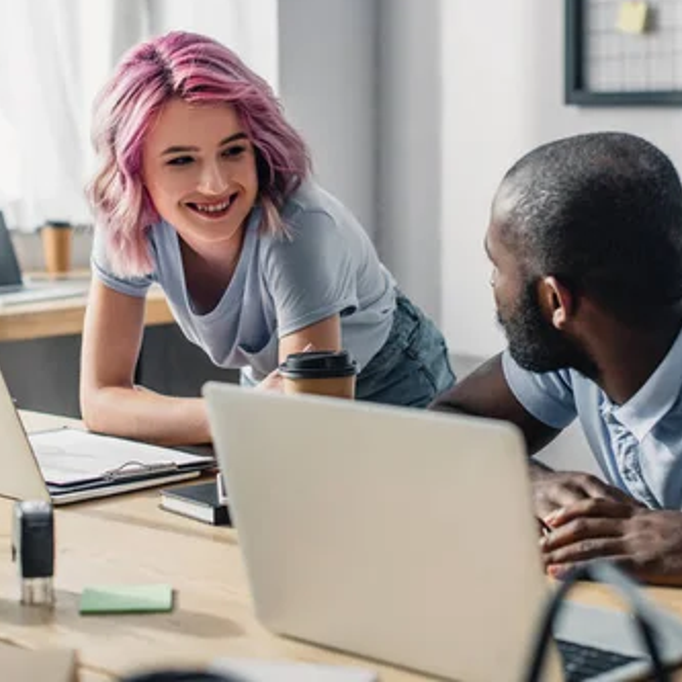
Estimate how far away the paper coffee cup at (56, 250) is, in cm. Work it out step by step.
Edge pixels: (56, 221), (56, 274)
Physical size ≈ 12.6 cm
Apparent size = 274 − 221 = 53 px
Focal length ≈ 1600 px
Depth = focal length × physical size ÷ apparent size = 1600 × 12.6 ÷ 53 = 380.4 cm
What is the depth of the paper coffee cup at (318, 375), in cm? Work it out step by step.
Edge pixels: (279, 369), (356, 376)
Physical size ≈ 8.2 cm
Apparent size = √((356 − 279)² + (376 − 369)²) = 77 px
Depth = focal length × physical size ÷ apparent size = 1600 × 8.2 ÷ 77 = 170.4 cm
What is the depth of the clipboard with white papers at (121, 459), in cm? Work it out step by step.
Edge pixels: (40, 470), (211, 456)
Physical size ≈ 21.5 cm
Apparent size = √((211 − 40)² + (470 − 456)²) = 172 px
Depth = focal length × physical size ÷ apparent size = 1600 × 21.5 ÷ 172 = 200.0 cm
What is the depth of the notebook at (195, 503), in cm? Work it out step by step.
Edge pixels: (159, 505), (227, 505)
Physical size ≈ 7.4 cm
Apparent size = 227 − 159 = 68 px
Depth = focal length × physical size ÷ apparent size = 1600 × 7.4 ÷ 68 = 174.1 cm
